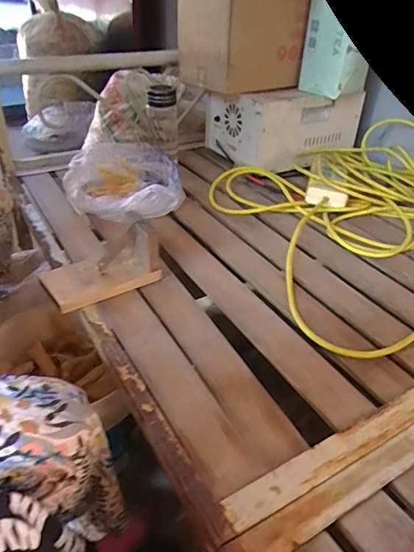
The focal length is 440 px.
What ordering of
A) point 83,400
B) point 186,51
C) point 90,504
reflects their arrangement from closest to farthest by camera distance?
point 83,400 → point 90,504 → point 186,51

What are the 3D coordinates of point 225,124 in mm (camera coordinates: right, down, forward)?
(45, -363, 1043)

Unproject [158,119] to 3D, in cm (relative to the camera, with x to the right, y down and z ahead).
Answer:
(-10.9, -34.9, 97.6)

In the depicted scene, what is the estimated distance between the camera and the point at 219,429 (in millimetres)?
472

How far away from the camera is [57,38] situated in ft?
6.379

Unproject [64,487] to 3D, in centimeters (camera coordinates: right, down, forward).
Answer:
(-13.3, 19.8, 40.9)

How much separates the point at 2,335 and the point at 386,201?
0.747m

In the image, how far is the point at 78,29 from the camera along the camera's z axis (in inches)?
76.55

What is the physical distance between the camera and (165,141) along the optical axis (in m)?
1.018

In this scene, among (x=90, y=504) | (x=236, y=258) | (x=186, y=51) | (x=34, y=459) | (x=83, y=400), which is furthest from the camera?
(x=186, y=51)

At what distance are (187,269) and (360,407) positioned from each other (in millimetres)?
330

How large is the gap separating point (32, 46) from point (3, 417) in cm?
207.5

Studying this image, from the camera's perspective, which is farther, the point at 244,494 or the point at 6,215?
the point at 6,215

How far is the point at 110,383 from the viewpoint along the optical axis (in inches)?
28.21

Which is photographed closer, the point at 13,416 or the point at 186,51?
the point at 13,416

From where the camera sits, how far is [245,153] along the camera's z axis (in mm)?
994

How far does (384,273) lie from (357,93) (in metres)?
0.506

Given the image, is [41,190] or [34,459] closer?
[34,459]

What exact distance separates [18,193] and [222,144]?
19.25 inches

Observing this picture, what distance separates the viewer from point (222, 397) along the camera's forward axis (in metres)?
0.509

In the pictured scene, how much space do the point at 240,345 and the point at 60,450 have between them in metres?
0.624

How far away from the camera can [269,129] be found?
93.5cm

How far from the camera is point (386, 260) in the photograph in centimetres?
75.1
